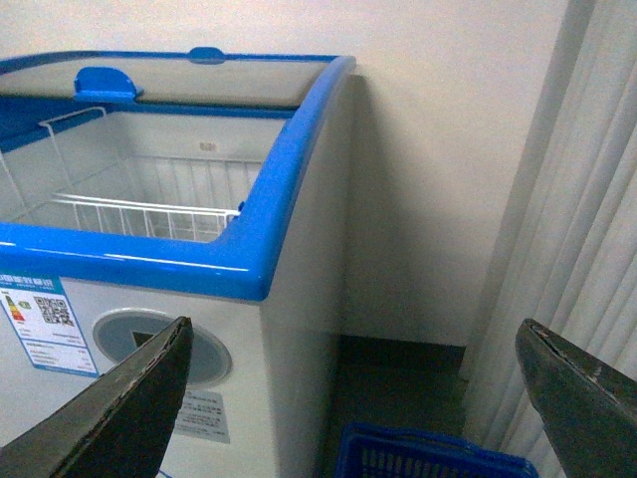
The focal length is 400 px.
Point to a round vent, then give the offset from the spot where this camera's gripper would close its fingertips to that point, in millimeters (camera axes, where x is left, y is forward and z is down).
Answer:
(207,360), offset (89, 187, 63)

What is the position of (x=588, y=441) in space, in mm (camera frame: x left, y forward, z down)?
(-53, 77, 39)

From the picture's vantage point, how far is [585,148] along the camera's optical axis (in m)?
0.482

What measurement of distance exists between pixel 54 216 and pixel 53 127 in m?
0.148

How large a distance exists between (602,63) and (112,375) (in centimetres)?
58.3

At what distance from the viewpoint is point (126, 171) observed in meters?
0.823

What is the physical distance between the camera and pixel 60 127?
2.189ft

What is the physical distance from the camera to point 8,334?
1.076ft

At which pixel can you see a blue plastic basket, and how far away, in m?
[428,460], 0.678 m

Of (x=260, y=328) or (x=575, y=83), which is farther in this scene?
(x=575, y=83)

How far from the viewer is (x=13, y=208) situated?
0.589 m

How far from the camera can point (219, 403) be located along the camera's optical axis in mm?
313

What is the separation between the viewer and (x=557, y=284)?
21.54 inches

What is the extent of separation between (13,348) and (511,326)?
69.6 cm

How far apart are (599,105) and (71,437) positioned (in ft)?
1.888

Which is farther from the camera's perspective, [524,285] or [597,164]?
[524,285]

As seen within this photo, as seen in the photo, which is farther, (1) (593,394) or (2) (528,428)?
(2) (528,428)

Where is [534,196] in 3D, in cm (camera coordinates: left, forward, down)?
(-34.5, 62.9, -7.5)

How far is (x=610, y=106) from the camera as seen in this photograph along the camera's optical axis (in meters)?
0.440

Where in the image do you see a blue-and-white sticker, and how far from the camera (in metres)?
(44, 324), 0.309 metres
